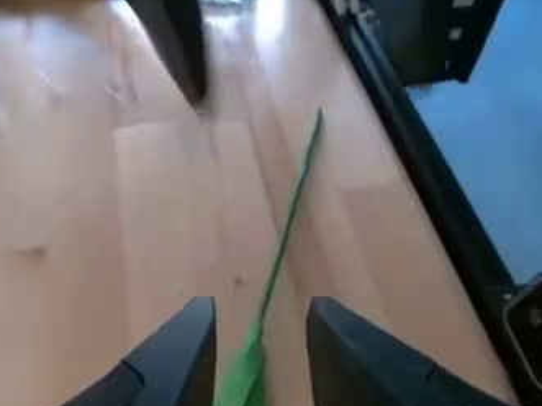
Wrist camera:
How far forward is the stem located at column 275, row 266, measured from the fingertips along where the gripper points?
7.5 in
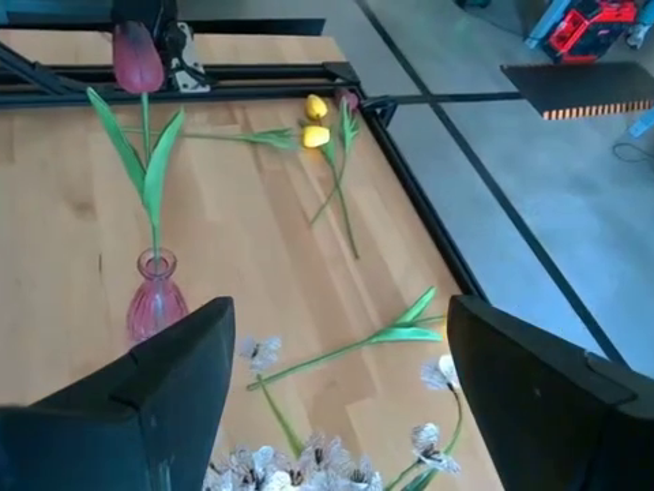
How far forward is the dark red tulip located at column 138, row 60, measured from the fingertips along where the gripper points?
9.2 in
